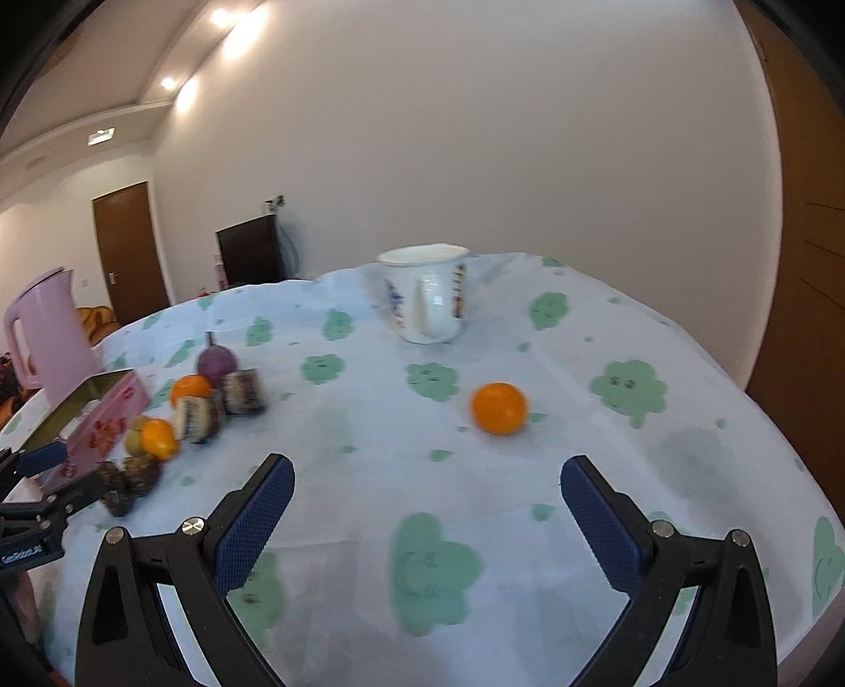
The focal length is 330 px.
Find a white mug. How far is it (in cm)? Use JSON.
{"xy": [423, 277], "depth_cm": 30.9}
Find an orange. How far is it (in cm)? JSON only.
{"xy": [497, 406], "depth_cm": 20.8}
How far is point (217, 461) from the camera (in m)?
0.205
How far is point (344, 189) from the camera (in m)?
1.398
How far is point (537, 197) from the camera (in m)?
1.026
